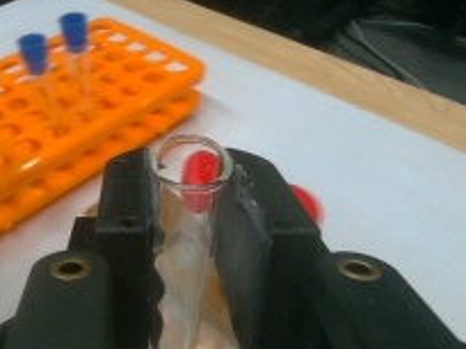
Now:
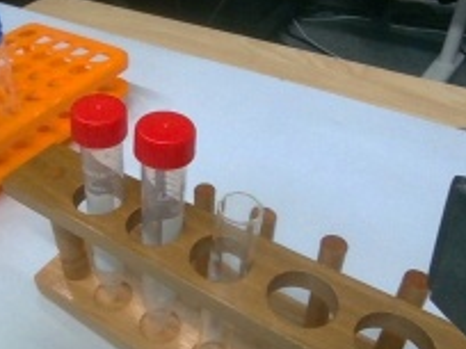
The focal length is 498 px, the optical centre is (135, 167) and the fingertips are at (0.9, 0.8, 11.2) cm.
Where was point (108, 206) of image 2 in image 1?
[192, 259]
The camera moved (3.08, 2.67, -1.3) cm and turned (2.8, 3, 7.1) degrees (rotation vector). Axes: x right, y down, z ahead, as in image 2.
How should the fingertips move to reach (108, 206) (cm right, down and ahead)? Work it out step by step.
In image 1: (192, 259)
Lens distortion: small
Corrected for the turn = (192, 259) rotated by (-2.8, -3, -7.1) degrees = (179, 278)
Shift in y = 278 - 206 = 72 px
Pixels from centre = 278 - 167 = 111 px
Depth = (focal length · move down - pixels from centre · move ahead) / shift = (498 · 2.67 - 111 · (-1.3)) / 72 = (1329.66 - (-144.3)) / 72 = 1473.96 / 72 = 20.5 cm
Right of the camera = (x - centre x) · depth / focal length = (108 - 135) · 20.5 / 498 = -1.1 cm
Down from the camera = (y - centre y) · depth / focal length = (206 - 167) · 20.5 / 498 = 1.6 cm
Offset = (right, down, depth) - fingertips = (-1.1, 1.6, 20.5) - (0.9, 0.8, 11.2) = (-2.0, 0.8, 9.3) cm
Between the fingers? no
